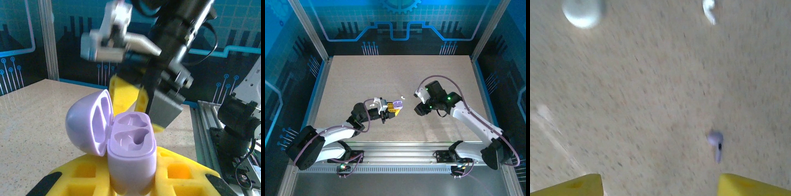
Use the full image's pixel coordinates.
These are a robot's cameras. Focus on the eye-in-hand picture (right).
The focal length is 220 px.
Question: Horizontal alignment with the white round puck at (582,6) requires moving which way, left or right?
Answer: left

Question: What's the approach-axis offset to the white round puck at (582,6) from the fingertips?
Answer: 207 mm

